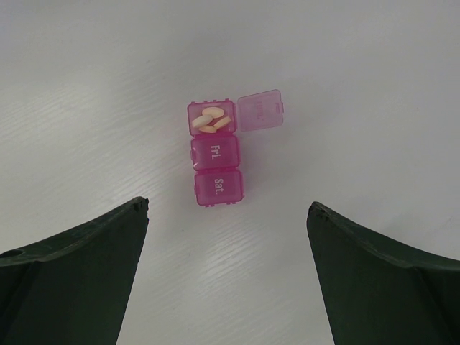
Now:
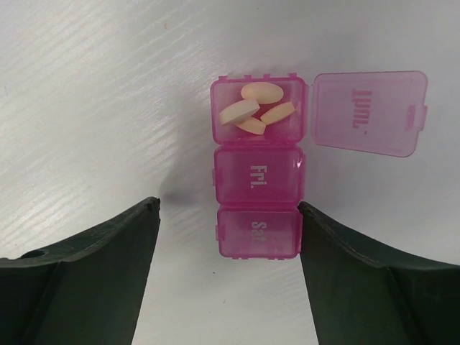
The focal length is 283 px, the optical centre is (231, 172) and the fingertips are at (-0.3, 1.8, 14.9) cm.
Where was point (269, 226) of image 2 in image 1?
[225, 181]
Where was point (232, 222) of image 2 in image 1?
[203, 181]
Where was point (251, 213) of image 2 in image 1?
[213, 174]
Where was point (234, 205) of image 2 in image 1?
[204, 171]
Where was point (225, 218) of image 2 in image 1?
[199, 180]
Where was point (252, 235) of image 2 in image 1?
[215, 188]
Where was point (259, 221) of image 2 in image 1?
[218, 178]
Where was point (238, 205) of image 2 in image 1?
[206, 170]
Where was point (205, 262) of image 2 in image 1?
[177, 222]
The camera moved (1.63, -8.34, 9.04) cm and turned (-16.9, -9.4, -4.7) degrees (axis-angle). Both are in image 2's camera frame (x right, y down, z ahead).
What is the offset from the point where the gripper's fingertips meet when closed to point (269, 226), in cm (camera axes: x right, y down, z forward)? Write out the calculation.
In image 1: (225, 181)
Lens distortion: small
Without the rotation = (225, 181) rotated by (16.9, 9.4, 4.7) degrees = (275, 97)
Shift in y = 97 − 226 = -129 px
Pixels from centre = 97 − 172 = -75 px
Depth = (focal length × move down − pixels from centre × move ahead) / shift = (283 × (-8.34) − (-75) × 9.04) / (-129) = (-2360.22 − (-678)) / (-129) = -1682.22 / (-129) = 13.0 cm
Right of the camera = (x − centre x) × depth / focal length = (269 − 231) × 13.0 / 283 = 1.7 cm
Down from the camera = (y − centre y) × depth / focal length = (226 − 172) × 13.0 / 283 = 2.5 cm
From the fingertips = (right, down, depth) − fingertips = (1.7, 2.5, 13.0) − (-0.3, 1.8, 14.9) = (2.0, 0.7, -1.9) cm
Between the fingers? maybe
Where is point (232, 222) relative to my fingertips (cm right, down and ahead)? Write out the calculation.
In image 1: (203, 181)
Lens distortion: small
Without the rotation = (203, 181) rotated by (16.9, 9.4, 4.7) degrees = (253, 95)
Shift in y = 95 − 222 = -127 px
Pixels from centre = 95 − 172 = -77 px
Depth = (focal length × move down − pixels from centre × move ahead) / shift = (283 × (-8.34) − (-77) × 9.04) / (-127) = (-2360.22 − (-696.08)) / (-127) = -1664.14 / (-127) = 13.1 cm
Right of the camera = (x − centre x) × depth / focal length = (232 − 231) × 13.1 / 283 = 0.0 cm
Down from the camera = (y − centre y) × depth / focal length = (222 − 172) × 13.1 / 283 = 2.3 cm
From the fingertips = (right, down, depth) − fingertips = (0.0, 2.3, 13.1) − (-0.3, 1.8, 14.9) = (0.3, 0.5, -1.8) cm
Between the fingers? maybe
